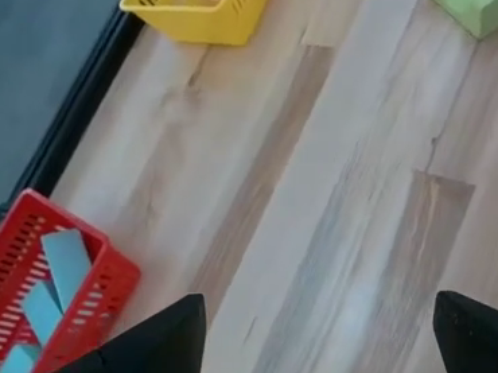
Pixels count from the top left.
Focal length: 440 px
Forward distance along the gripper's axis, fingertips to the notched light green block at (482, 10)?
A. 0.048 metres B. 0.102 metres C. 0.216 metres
C
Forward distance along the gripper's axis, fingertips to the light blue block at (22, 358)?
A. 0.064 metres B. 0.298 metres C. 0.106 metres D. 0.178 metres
D
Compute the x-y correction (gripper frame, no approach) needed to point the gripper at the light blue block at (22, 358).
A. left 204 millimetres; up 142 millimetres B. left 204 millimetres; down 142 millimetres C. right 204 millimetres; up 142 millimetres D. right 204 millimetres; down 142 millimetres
B
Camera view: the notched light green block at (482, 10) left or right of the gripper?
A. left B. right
B
